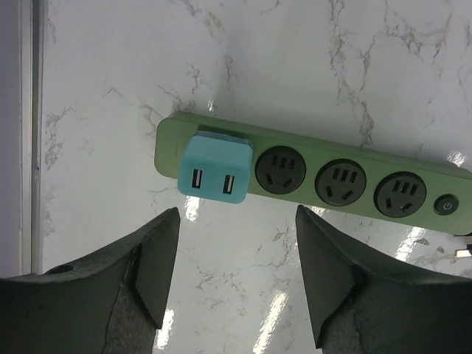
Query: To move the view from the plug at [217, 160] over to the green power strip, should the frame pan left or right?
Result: Right
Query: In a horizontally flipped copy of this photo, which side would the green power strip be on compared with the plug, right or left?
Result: Left
